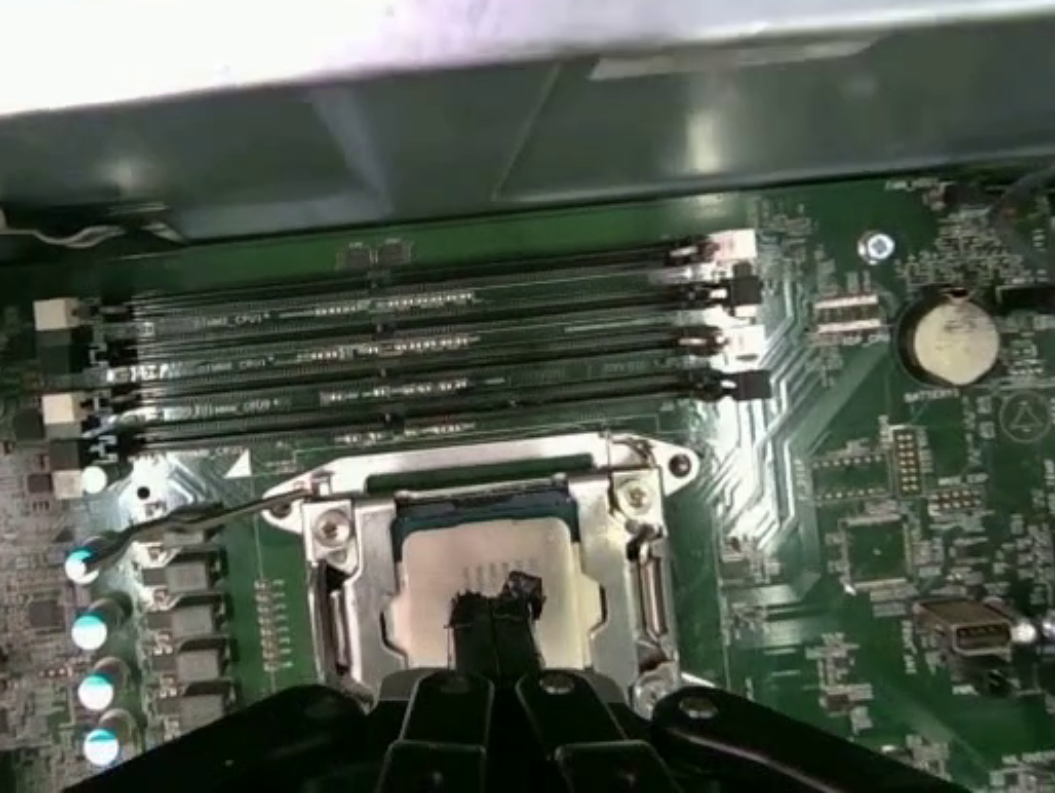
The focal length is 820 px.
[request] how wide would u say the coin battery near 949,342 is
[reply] 0.9in
